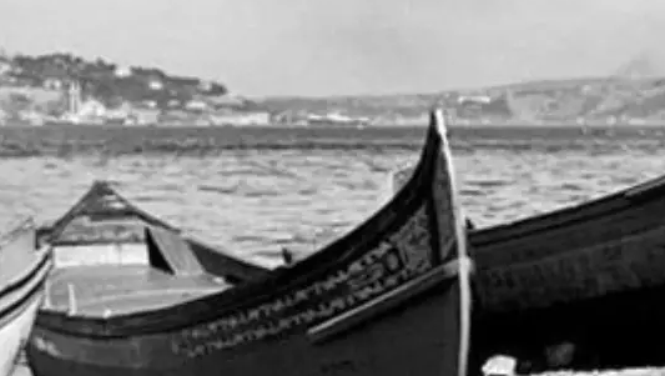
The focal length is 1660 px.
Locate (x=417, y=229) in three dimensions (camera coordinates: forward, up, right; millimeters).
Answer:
(10134, -252, 520)

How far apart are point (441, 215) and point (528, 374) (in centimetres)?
577

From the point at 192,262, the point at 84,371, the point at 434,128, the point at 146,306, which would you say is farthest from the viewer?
the point at 192,262

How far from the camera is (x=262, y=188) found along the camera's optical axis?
72762 millimetres

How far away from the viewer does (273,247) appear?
38.4 meters

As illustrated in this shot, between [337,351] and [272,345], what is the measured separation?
2.05ft

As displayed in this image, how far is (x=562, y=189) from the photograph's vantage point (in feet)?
221

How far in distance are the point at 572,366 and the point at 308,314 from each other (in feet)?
16.9

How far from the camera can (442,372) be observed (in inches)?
401

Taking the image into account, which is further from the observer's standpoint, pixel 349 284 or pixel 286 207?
pixel 286 207

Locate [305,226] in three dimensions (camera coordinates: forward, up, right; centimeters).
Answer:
(4800, -112, -79)

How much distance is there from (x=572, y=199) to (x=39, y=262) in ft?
150

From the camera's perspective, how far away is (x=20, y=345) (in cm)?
1278

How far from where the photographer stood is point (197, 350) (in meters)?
12.0

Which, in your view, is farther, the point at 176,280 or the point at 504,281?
the point at 176,280

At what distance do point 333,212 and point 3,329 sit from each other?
4407 cm

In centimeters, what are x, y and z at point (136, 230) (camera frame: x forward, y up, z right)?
(2161, -55, -252)

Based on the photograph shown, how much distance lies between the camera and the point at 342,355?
10.7 meters

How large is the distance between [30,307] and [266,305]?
8.64 feet

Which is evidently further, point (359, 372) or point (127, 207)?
point (127, 207)

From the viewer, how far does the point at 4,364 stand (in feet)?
40.0

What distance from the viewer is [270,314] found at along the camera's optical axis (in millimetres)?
11124

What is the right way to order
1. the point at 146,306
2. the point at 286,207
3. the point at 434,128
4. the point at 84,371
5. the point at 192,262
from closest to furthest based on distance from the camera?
the point at 434,128, the point at 84,371, the point at 146,306, the point at 192,262, the point at 286,207
